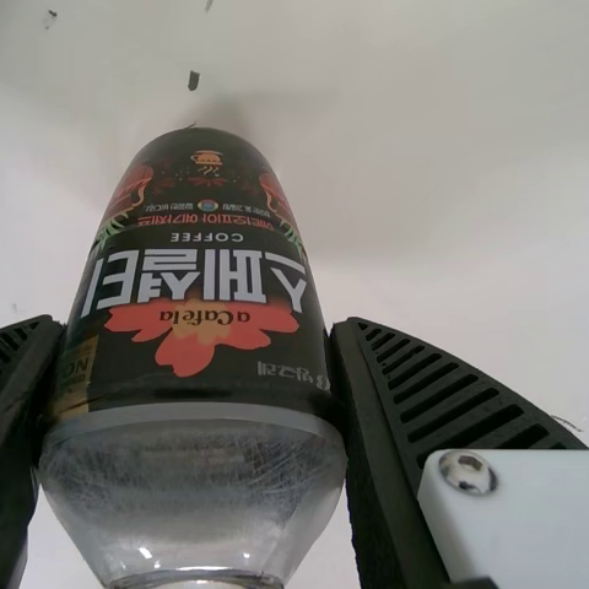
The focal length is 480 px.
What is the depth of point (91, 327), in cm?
10.0
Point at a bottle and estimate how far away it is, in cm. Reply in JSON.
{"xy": [193, 457], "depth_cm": 8.4}
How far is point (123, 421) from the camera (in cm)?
8.3
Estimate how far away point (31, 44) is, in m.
0.182
